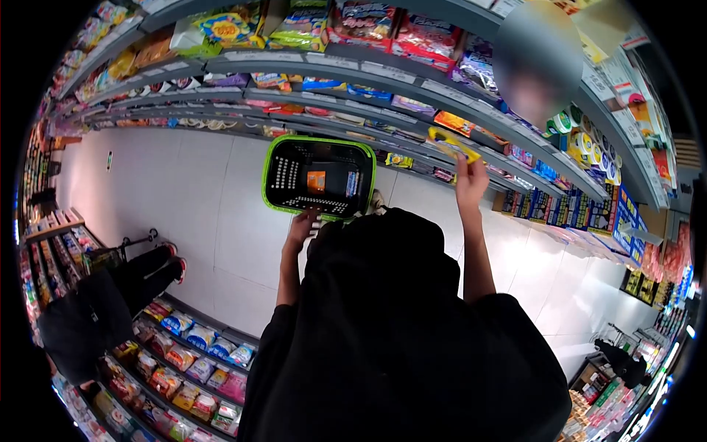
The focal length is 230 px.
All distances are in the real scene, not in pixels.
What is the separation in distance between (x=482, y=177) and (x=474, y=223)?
0.097 meters

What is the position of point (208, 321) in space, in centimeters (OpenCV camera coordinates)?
(-134.6, 80.0, 154.5)

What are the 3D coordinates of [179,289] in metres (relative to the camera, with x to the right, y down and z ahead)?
(-1.695, 0.546, 1.558)

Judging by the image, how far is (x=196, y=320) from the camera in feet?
5.023

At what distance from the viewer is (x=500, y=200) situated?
50.48 inches

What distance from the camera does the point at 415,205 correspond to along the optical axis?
4.789 ft

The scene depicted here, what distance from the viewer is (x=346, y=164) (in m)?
1.344

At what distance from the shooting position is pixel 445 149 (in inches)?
18.75

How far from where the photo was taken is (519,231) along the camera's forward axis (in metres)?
1.508

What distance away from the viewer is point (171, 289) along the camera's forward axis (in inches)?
61.11

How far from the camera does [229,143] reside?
1337mm

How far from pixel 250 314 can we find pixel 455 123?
1743mm

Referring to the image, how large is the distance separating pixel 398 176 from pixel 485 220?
2.502ft

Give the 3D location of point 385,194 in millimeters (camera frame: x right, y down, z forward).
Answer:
(151, -230, 1435)

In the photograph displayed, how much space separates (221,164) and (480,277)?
1670 millimetres

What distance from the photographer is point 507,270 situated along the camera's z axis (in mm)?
1713
